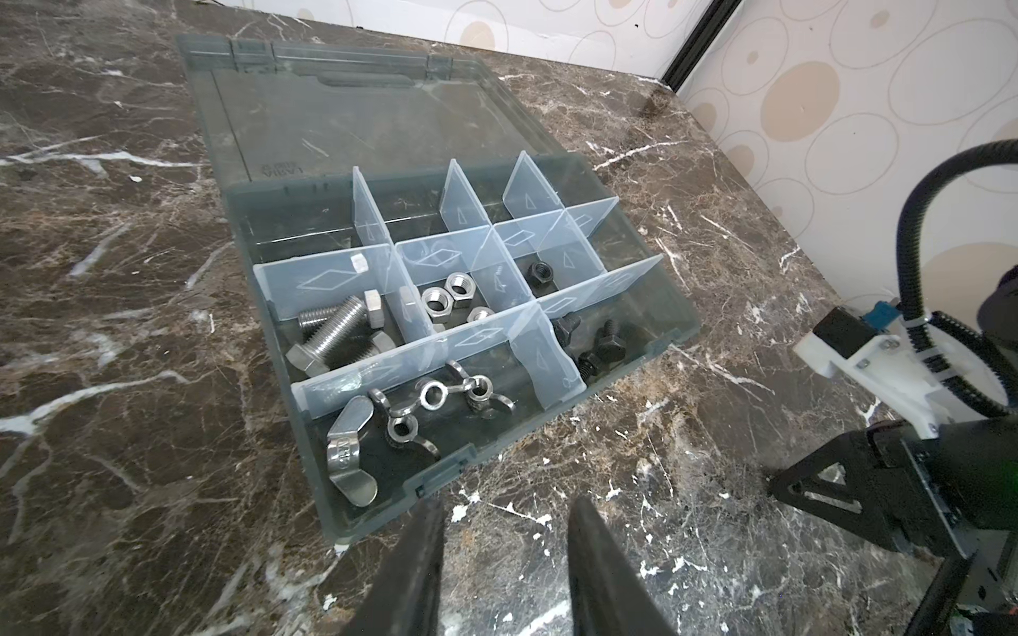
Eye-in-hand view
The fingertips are 13.5 cm off the table.
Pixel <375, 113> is 0.0 cm above the table.
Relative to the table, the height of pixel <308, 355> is 2.8 cm.
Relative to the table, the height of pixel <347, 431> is 2.0 cm.
